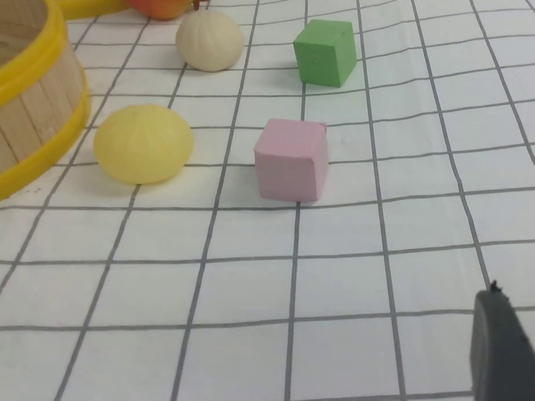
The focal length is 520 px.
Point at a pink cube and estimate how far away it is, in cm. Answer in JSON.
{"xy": [291, 149], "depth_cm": 28.8}
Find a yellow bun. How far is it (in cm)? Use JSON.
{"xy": [142, 146], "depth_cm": 29.3}
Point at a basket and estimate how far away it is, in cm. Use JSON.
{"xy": [26, 97], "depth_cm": 29.6}
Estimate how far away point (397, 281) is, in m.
0.264
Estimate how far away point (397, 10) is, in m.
0.498
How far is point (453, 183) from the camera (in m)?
0.320
